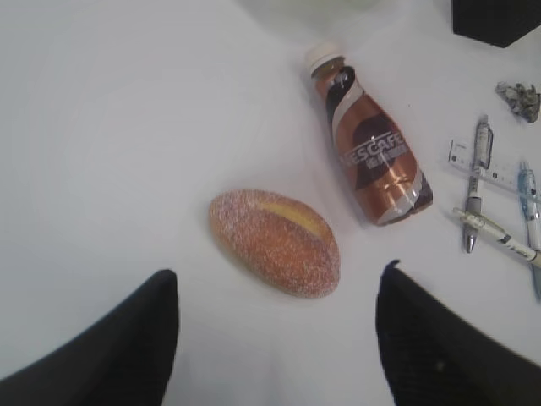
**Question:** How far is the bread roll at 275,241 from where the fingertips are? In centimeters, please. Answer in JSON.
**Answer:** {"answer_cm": 16.1}

